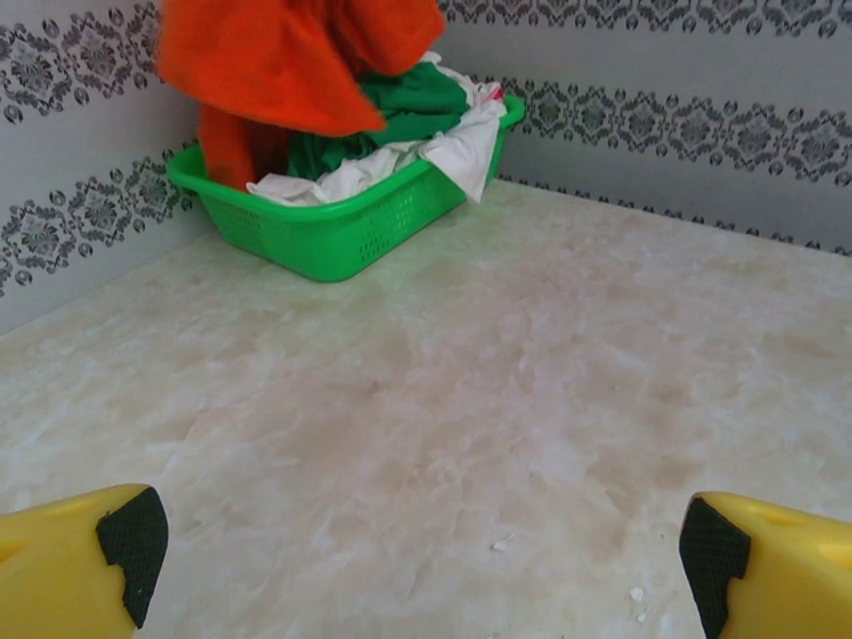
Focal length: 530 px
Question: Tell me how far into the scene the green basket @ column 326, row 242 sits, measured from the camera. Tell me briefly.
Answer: Depth: 47.0 cm.

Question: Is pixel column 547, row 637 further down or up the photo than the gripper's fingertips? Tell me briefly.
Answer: In the photo, pixel column 547, row 637 appears further down.

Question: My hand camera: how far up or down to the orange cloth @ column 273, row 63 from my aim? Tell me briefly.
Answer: It's 7.7 cm up.

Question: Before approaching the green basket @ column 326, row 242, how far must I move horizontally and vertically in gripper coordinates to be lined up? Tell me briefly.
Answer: Shift 8.5 cm to the left and 6.9 cm down.

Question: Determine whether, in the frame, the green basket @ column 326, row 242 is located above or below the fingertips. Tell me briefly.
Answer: The green basket @ column 326, row 242 appears above the fingertips in the frame.

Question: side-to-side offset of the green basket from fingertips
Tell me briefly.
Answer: Probably 8.5 cm to the left.

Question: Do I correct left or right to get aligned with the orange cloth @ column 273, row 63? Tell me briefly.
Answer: It's left for the orange cloth @ column 273, row 63.

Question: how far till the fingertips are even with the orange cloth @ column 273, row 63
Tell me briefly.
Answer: The orange cloth @ column 273, row 63: 37.6 cm.

